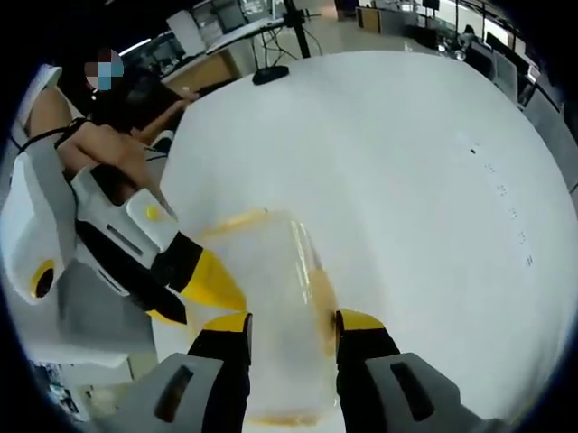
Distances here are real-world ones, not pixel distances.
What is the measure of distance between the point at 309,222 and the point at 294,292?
0.268ft

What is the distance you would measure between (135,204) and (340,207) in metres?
0.201

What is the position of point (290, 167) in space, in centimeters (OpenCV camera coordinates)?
(-0.1, -7.7, 26.0)

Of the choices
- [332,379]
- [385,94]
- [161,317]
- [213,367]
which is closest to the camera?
[213,367]

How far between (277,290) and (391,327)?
0.130m

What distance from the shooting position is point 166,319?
0.117 meters

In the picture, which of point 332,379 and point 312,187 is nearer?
point 332,379

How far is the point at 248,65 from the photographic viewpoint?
1.355 metres

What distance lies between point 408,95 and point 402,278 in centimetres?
36.2

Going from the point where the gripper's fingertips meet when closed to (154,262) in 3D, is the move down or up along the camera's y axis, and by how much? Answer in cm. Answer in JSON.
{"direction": "up", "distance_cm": 3.4}

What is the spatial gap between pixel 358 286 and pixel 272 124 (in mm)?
292

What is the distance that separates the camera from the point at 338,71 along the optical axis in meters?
0.356

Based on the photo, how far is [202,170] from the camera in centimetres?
31.1

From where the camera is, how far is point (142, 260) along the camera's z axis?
0.244 ft

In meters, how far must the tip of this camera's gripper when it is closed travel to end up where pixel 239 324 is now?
0.057

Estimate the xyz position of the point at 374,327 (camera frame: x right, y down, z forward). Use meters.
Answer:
(0.041, 0.052, 0.078)

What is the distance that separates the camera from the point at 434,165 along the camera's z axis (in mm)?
207

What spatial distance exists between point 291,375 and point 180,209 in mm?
297

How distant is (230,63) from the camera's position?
128.8 centimetres

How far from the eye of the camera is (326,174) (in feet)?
0.790

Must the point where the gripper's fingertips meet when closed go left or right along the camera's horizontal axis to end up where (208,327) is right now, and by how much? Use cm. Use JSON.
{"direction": "left", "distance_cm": 5.2}

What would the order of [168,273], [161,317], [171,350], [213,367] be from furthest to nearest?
[171,350]
[161,317]
[168,273]
[213,367]

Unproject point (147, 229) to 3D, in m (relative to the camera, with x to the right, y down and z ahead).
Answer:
(-0.067, 0.003, 0.072)

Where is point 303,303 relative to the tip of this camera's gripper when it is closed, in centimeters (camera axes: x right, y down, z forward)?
(0.2, 3.0, 6.0)

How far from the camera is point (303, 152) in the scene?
0.873 ft

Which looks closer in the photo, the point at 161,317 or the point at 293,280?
the point at 161,317

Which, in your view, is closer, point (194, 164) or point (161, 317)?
point (161, 317)
